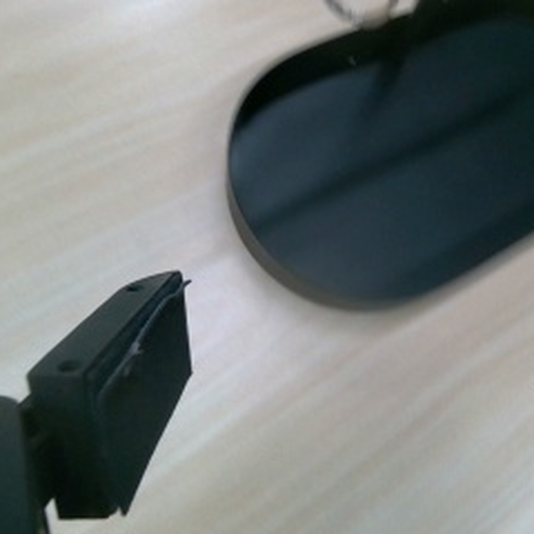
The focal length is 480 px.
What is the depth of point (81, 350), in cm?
6.8
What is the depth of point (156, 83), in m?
0.275
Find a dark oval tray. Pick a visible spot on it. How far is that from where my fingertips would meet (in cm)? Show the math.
Where the fingertips would meet: pixel (366, 294), depth ≈ 11.2 cm
Dark oval tray: pixel (441, 127), depth ≈ 30.5 cm
Forward = object depth − fingertip depth = 30.5 − 11.2 = 19.3 cm
Right of the fingertips ≈ 6.6 cm
Down from the fingertips ≈ -9.4 cm
Total distance = √(forward² + right² + down²) = √(19.3² + 6.6² + (-9.4)²) = 22.5 cm
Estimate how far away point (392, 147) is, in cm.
29.4
